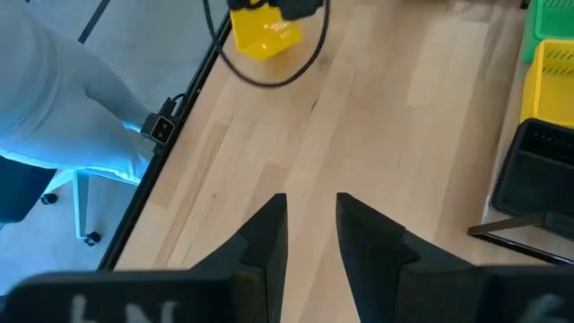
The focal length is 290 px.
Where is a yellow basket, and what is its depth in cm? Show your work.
Pixel: (265, 35)
Edges: (235, 37), (298, 25)
Apparent size = √((298 − 235)² + (37 − 25)²) = 64 px
Physical size ≈ 11.8 cm
Distance = focal length × physical size ÷ apparent size = 290 × 11.8 ÷ 64 = 53.5 cm
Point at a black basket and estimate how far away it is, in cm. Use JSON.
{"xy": [534, 183], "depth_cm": 36.0}
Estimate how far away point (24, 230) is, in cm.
164.9
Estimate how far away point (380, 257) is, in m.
0.073
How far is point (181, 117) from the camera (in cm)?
57.2
